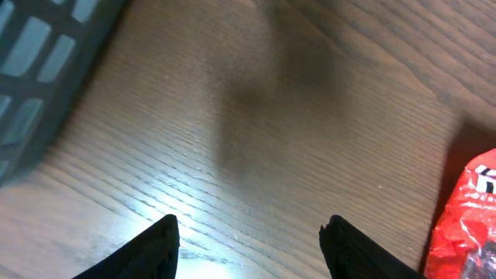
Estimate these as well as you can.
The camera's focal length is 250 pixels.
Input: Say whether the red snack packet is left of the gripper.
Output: nope
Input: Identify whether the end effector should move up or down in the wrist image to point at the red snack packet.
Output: down
